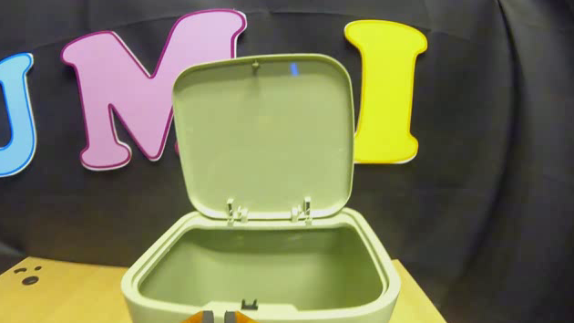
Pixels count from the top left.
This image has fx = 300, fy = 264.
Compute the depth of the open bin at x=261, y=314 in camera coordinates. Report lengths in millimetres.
About 145 mm.

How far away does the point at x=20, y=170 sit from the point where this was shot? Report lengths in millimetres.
About 443 mm.

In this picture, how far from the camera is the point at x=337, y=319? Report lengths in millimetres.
About 142 mm.

